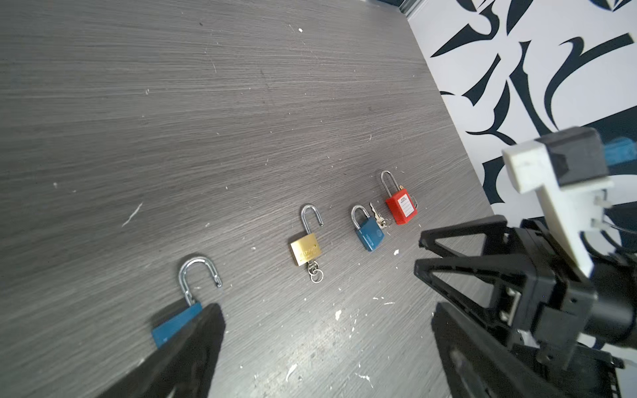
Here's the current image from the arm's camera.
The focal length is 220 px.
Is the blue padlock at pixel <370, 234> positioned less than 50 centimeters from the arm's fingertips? yes
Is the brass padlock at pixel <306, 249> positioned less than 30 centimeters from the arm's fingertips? yes
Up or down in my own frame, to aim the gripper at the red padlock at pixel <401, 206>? down
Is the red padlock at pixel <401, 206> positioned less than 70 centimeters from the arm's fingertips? yes
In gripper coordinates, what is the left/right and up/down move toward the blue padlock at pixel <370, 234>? right 6.8 centimeters, down 11.2 centimeters
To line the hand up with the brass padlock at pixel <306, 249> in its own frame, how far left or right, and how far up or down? left 2.2 centimeters, down 9.6 centimeters
